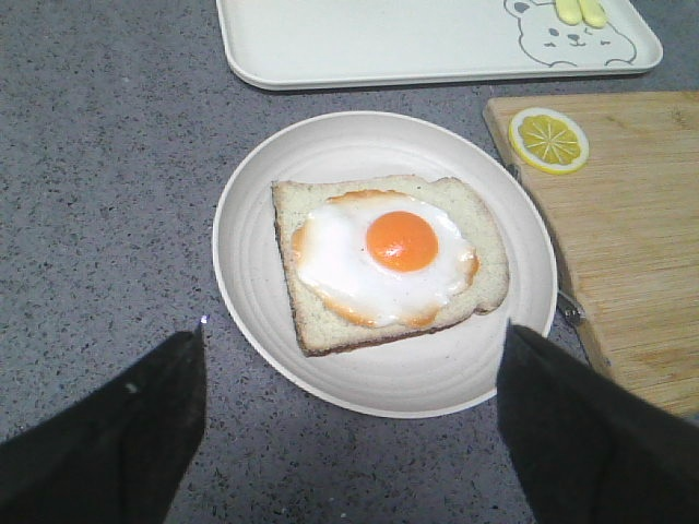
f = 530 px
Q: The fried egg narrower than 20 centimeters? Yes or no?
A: Yes.
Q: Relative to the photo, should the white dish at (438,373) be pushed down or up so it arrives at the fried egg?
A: up
